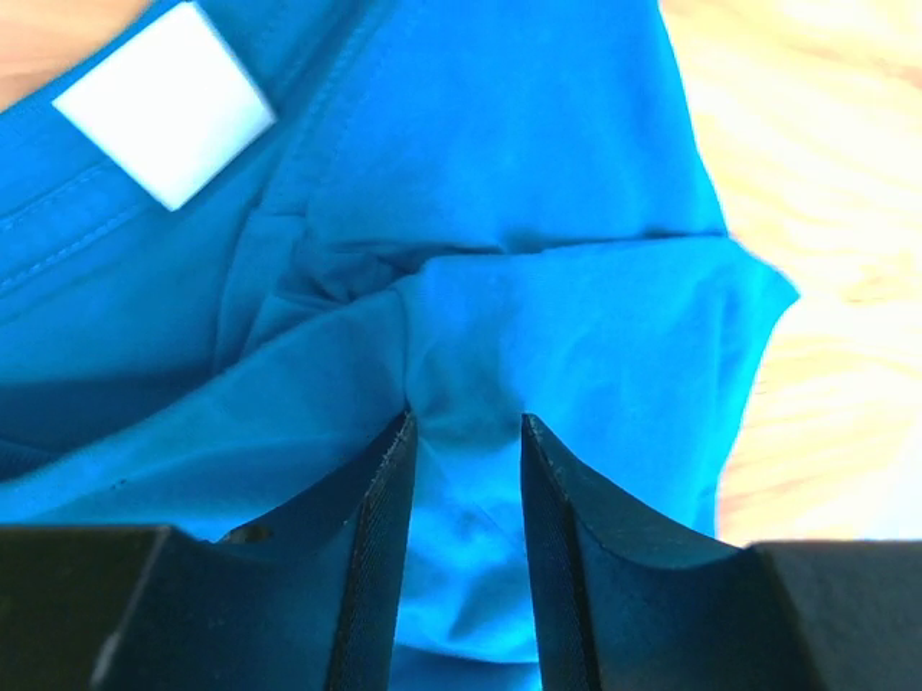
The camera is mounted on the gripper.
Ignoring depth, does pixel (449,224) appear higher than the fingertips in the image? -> yes
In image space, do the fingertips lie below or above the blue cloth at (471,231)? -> below
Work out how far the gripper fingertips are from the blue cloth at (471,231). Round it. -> 5 cm
